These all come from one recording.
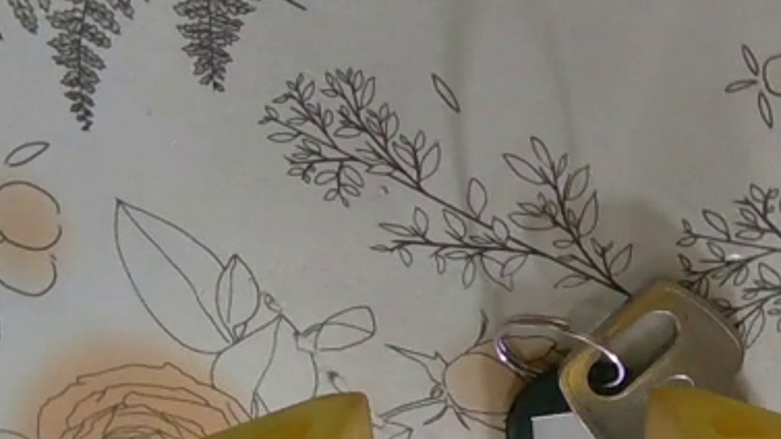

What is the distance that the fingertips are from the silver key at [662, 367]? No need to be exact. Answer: 3 centimeters.
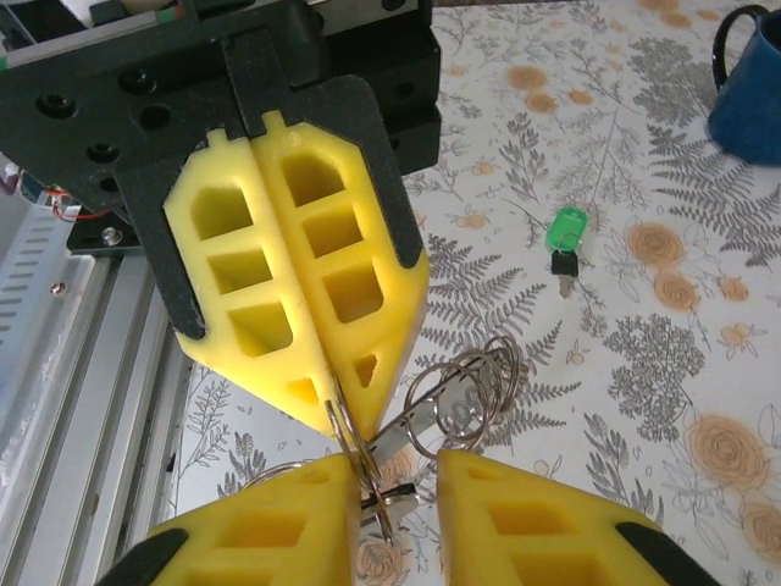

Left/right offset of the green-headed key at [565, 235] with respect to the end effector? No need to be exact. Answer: Right: 12 centimeters.
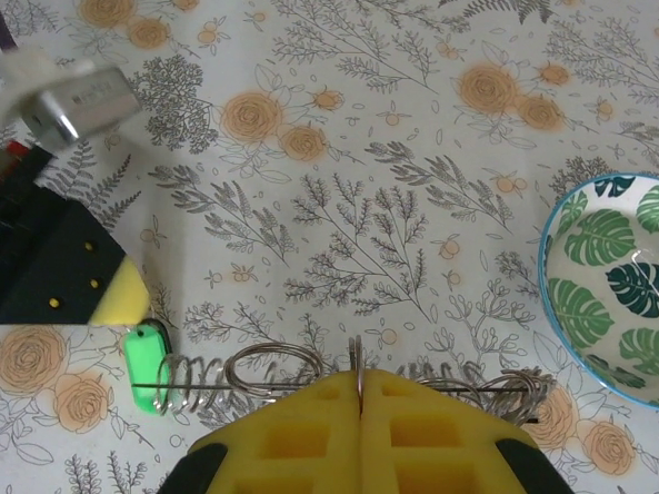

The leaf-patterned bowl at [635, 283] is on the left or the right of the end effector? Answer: Right.
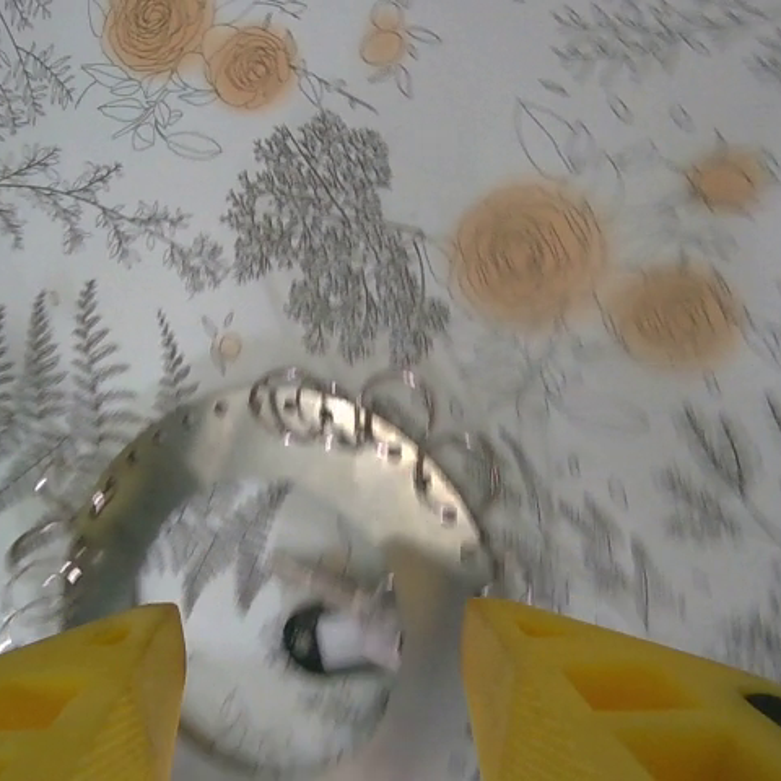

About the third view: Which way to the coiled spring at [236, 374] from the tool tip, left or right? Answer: Left.
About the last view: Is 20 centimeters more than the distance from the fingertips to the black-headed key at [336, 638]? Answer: Yes.
